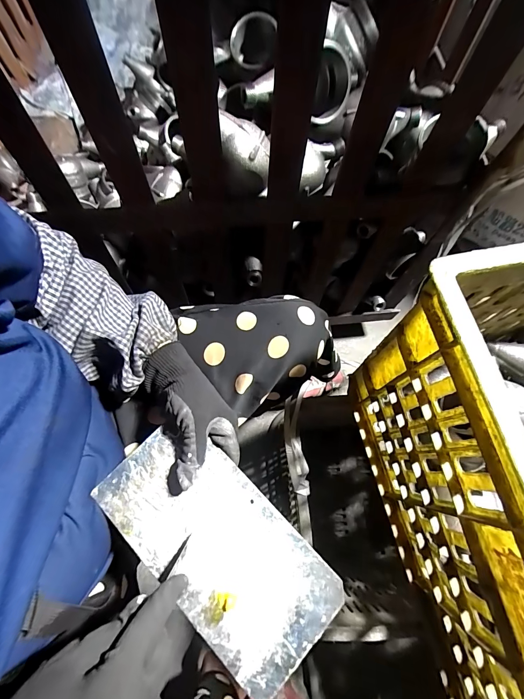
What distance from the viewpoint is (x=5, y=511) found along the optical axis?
0.192 meters

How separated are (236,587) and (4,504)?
0.207 m

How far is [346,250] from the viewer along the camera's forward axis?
0.515 m

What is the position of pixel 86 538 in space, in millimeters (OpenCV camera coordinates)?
(-164, 176, 293)

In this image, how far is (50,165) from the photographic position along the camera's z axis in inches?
13.19

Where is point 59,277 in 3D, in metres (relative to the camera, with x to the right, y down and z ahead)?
(-0.202, -0.072, 0.313)

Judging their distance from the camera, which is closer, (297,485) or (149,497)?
(149,497)

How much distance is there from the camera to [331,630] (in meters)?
0.415

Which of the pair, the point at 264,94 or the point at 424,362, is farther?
the point at 264,94

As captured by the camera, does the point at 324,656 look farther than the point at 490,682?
Yes

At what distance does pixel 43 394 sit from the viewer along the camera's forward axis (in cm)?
22.0

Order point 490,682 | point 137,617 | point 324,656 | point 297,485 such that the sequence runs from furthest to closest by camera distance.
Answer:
point 324,656, point 297,485, point 490,682, point 137,617

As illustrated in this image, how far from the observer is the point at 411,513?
38.6cm

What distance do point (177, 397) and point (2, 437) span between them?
0.458ft

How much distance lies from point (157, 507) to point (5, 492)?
144 millimetres

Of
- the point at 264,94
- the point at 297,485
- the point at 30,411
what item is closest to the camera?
the point at 30,411

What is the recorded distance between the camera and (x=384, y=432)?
0.422m

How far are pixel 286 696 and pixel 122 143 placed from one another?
2.873 ft

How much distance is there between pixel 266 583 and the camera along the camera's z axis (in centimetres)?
29.0

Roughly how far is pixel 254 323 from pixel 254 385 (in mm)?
75

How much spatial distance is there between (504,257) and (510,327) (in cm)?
25.5

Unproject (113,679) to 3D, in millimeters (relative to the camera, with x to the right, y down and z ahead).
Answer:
(-94, 210, 199)

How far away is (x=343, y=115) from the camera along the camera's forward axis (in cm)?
41.4
